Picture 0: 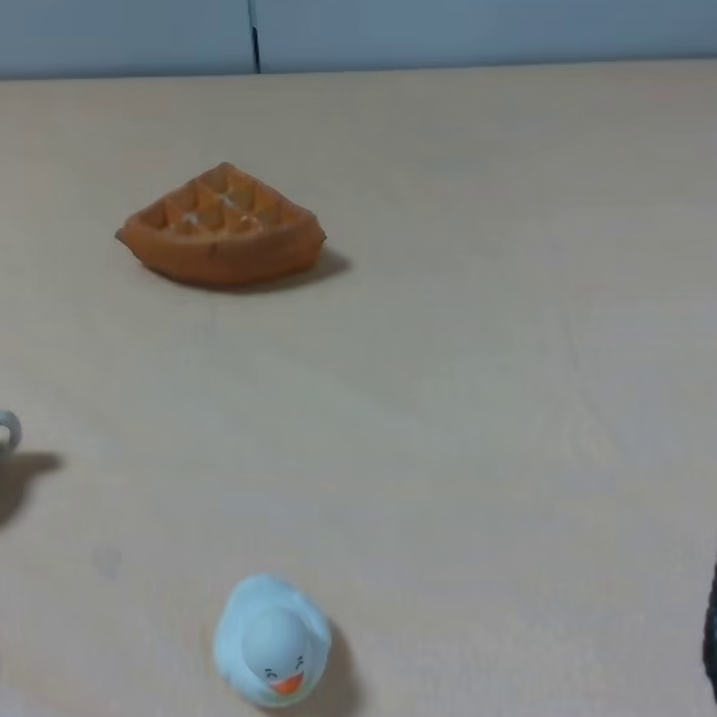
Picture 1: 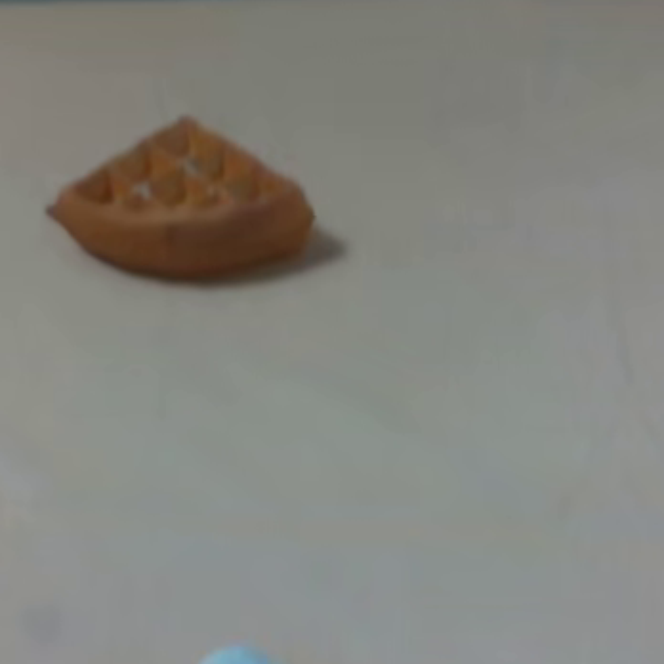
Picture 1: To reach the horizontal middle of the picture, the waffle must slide right.
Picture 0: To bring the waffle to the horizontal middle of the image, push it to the right.
